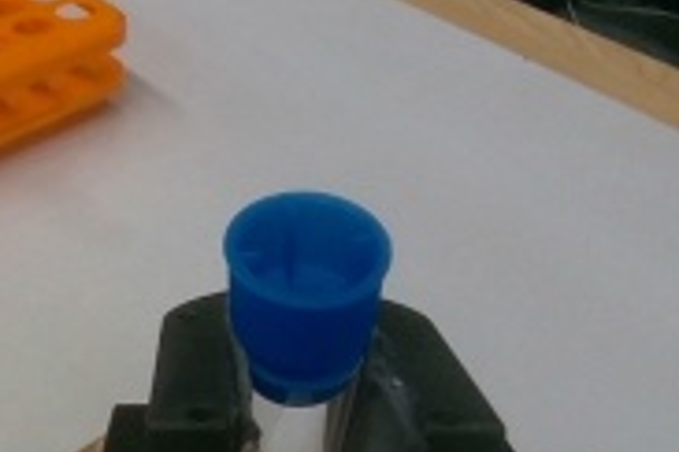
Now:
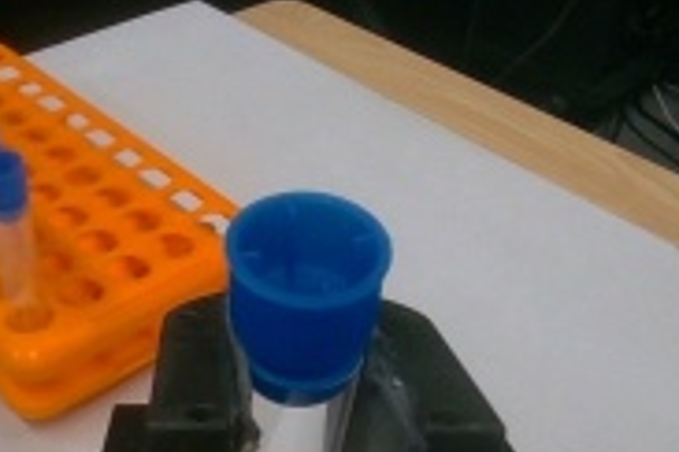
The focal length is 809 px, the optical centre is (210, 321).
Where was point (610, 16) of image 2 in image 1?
out of view
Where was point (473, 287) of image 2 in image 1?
[327, 89]
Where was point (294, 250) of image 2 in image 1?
on the gripper
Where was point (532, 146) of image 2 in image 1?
out of view
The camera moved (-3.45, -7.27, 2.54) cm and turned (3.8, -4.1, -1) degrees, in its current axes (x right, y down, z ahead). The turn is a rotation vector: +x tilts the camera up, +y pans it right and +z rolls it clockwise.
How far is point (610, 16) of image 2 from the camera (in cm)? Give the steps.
Match in image 1: out of view, so can't triangulate
Estimated depth: about 144.6 cm
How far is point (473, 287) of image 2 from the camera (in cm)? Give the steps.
Match in image 1: (327, 89)
Lens distortion: small
Corrected for the turn = (327, 89) rotated by (-3.8, 4.1, 1) degrees = (388, 146)
Disparity in y = 146 - 287 = -141 px
Pixels from centre = 146 - 321 = -175 px
Depth = (focal length * move down - pixels from centre * move ahead) / disparity = (809 * (-7.27) - (-175) * 2.54) / (-141) = (-5881.43 - (-444.5)) / (-141) = -5436.93 / (-141) = 38.6 cm
